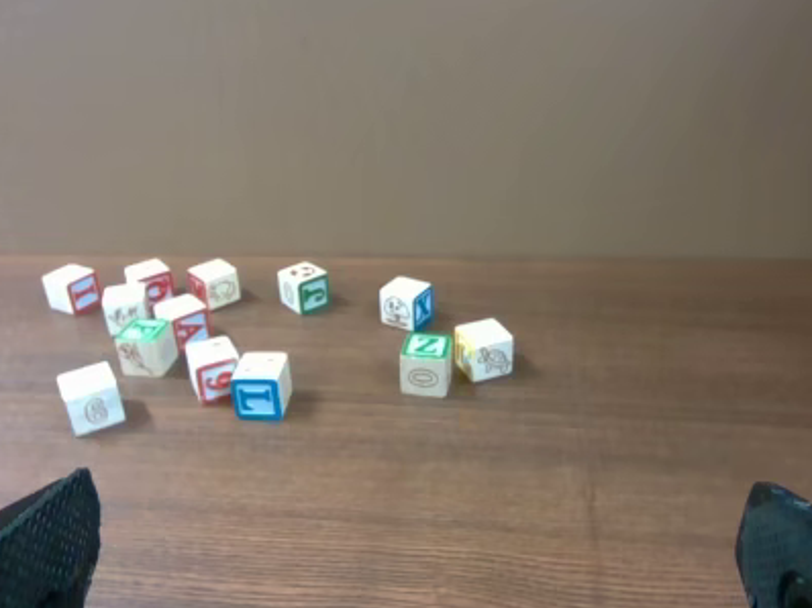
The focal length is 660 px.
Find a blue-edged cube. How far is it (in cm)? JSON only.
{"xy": [260, 378], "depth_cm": 40.8}
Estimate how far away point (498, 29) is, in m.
0.549
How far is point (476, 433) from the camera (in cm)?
40.2
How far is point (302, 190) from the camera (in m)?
0.625
